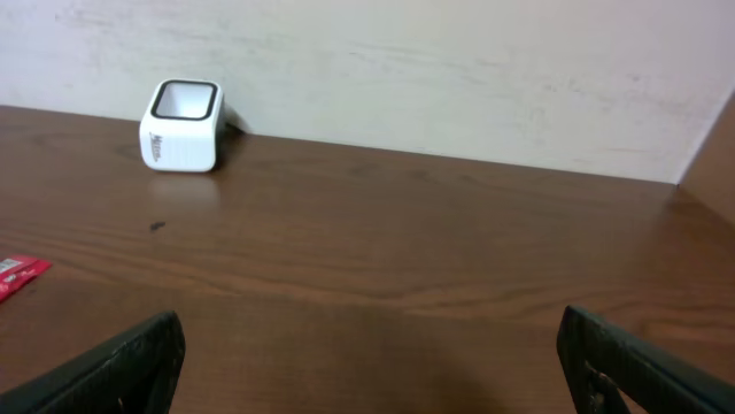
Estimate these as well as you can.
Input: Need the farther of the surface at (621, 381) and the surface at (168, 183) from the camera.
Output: Probably the surface at (168, 183).
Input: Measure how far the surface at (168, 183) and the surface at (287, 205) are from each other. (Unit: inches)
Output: approx 5.9 in
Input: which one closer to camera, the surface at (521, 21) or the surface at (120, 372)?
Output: It's the surface at (120, 372).
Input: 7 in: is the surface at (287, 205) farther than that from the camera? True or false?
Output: true
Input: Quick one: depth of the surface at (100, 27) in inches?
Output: The depth is 20.8 in.
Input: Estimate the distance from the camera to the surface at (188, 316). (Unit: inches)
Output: About 11.3 in from the camera.
